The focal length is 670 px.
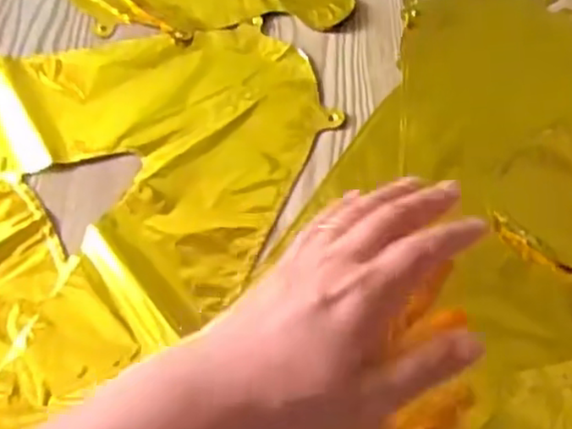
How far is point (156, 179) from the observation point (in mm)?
434

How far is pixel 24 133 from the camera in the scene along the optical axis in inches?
18.20

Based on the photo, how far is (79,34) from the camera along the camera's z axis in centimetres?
51.4

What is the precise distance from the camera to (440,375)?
281mm

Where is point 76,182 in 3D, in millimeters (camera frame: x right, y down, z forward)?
(-131, -21, 439)

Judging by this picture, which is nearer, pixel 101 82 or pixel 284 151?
pixel 284 151

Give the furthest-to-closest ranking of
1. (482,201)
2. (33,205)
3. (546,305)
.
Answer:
(33,205) > (482,201) > (546,305)

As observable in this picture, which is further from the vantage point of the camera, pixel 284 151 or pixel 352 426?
pixel 284 151

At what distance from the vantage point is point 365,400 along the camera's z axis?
0.895 ft

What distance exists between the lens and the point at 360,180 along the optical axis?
408 mm

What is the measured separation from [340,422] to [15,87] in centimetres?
34.7

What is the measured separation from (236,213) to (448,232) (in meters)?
0.15

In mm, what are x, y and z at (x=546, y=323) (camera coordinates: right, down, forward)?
(139, 58, 346)

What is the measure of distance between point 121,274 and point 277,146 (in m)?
0.12

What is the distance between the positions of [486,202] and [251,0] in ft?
0.79

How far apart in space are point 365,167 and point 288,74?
9.5cm

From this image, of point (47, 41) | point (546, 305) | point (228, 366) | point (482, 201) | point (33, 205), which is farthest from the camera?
point (47, 41)

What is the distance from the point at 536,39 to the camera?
444 millimetres

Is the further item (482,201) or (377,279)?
(482,201)

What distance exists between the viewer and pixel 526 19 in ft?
1.49

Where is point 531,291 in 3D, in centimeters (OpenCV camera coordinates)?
(13.6, 4.2, 35.8)

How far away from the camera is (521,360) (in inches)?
13.23

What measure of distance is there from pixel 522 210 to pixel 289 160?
0.15 m
